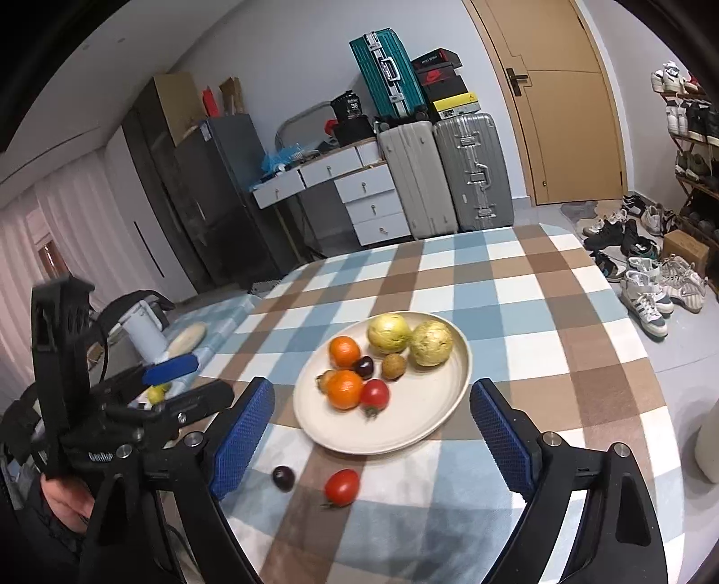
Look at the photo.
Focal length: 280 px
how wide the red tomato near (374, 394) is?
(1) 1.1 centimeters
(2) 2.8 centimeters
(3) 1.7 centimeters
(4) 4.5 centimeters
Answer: 2
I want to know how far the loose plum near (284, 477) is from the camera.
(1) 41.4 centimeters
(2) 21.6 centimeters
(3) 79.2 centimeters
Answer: 2
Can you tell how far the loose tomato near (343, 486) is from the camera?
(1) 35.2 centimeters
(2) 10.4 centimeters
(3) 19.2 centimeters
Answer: 3
